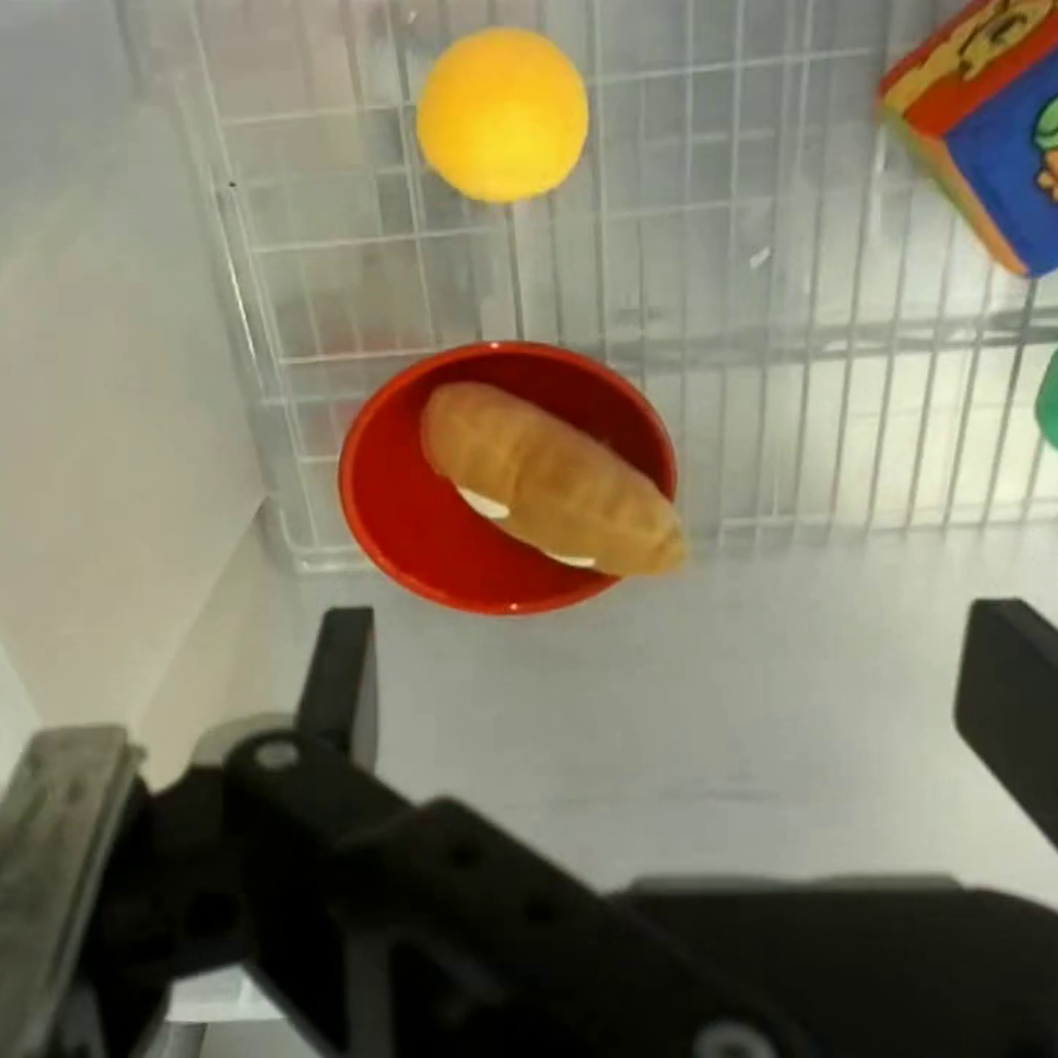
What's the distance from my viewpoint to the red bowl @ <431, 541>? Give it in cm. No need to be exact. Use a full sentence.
The red bowl @ <431, 541> sits 56 centimeters from the camera.
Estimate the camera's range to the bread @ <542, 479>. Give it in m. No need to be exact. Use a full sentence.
From the viewpoint of this photo, the bread @ <542, 479> is 0.49 meters away.
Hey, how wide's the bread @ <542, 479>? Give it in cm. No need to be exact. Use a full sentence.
For the bread @ <542, 479>, the width is 6 centimeters.
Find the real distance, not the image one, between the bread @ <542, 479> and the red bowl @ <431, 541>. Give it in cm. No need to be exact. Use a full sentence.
Between the bread @ <542, 479> and the red bowl @ <431, 541>, the distance is 9 centimeters.
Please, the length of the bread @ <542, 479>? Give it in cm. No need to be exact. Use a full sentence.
The estimate for the length of the bread @ <542, 479> is 15 centimeters.
